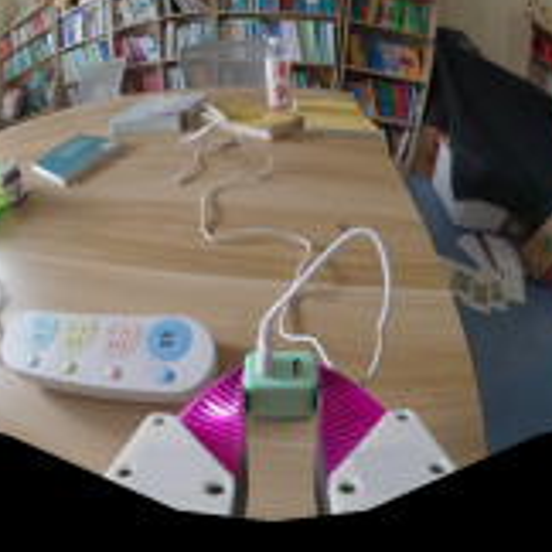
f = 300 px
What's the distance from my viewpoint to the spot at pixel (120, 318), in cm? 24 centimetres.
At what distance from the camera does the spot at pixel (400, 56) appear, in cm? 143 centimetres.
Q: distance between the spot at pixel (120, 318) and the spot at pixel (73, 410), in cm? 11 centimetres.
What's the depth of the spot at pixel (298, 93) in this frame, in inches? 33 inches.
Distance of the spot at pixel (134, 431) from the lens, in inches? 8 inches.
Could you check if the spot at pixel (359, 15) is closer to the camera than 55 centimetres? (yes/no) No.
